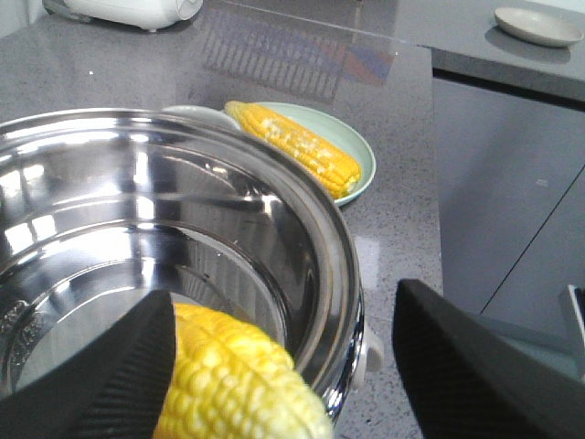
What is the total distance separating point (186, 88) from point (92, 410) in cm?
59.4

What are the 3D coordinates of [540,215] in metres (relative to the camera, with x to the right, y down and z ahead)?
(0.596, 0.036, 1.053)

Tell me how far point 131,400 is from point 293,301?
7.42 inches

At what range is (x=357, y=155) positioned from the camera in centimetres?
52.1

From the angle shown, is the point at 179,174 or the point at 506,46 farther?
the point at 506,46

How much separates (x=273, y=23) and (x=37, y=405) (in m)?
0.88

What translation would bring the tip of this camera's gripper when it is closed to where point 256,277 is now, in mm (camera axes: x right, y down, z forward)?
(-17, 21, 178)

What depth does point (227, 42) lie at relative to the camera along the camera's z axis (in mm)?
765

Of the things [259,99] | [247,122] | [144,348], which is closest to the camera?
[144,348]

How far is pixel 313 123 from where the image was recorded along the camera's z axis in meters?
0.56

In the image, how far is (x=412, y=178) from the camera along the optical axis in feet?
1.75

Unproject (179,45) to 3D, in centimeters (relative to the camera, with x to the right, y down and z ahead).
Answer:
(-16.4, -24.7, 72.8)

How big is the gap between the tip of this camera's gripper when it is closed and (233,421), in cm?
3.7

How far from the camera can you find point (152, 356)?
10.0 cm

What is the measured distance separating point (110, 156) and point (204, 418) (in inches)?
8.06

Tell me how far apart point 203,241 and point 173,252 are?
0.92 inches

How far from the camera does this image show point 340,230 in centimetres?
24.3

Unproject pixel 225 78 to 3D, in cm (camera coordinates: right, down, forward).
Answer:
(-8.3, -17.8, 66.4)

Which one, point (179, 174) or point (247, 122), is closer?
point (179, 174)

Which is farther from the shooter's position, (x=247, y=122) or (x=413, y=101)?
(x=413, y=101)

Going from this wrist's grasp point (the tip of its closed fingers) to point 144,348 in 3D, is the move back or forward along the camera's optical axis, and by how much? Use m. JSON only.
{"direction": "back", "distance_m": 0.025}

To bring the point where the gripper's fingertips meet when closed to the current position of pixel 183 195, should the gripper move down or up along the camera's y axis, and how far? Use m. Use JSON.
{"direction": "up", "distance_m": 0.033}

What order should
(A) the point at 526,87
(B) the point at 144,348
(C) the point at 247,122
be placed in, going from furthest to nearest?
(A) the point at 526,87 > (C) the point at 247,122 > (B) the point at 144,348

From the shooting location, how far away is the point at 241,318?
11.70 inches

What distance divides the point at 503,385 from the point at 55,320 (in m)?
0.28

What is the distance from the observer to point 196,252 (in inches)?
12.40

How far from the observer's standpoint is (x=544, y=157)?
0.97 metres
